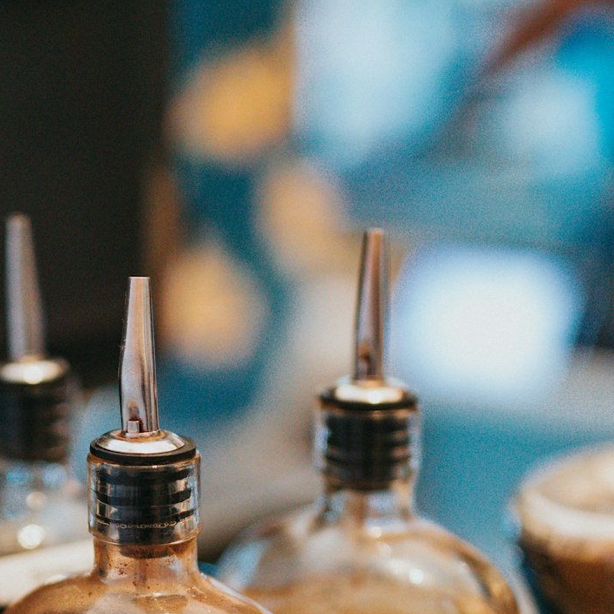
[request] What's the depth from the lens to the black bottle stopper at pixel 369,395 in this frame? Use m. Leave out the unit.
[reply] 0.703
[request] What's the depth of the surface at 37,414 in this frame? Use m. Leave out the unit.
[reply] 0.758
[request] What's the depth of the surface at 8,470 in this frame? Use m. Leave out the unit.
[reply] 0.768
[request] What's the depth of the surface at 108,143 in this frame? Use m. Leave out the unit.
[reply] 0.927
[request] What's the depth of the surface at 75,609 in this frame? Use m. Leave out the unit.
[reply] 0.676
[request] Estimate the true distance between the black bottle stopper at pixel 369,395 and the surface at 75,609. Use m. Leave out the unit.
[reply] 0.115
